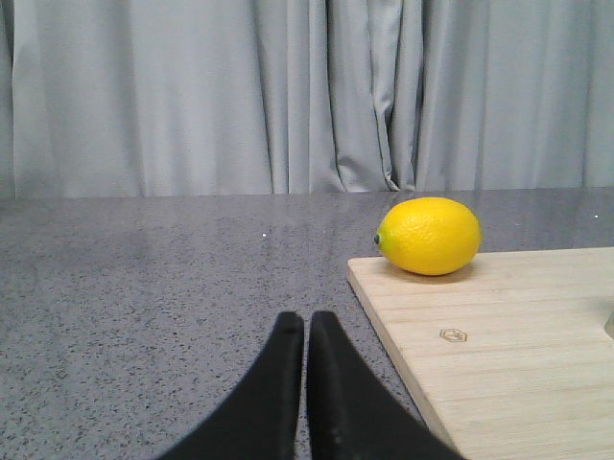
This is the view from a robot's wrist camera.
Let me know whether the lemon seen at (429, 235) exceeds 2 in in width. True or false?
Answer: True
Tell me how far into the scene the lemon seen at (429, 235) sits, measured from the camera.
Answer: 14.5 in
